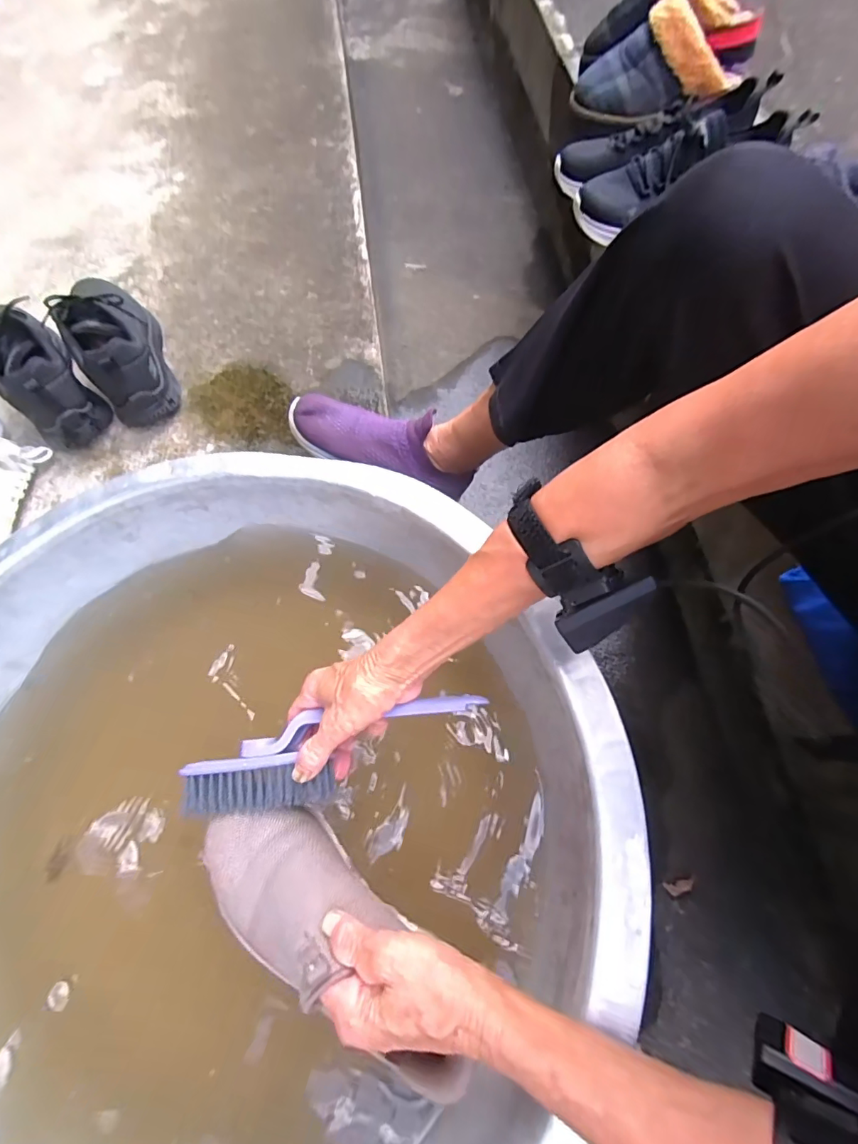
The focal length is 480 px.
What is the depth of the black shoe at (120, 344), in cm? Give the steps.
Edges: (80, 280), (160, 424)
Physical size across the line of sight ≈ 23.7 cm
Size in pixels = √((160 − 80)² + (424 − 280)²) = 165 px
Distance = focal length × physical size / size in pixels = 480 × 23.7 / 165 = 68.9 cm
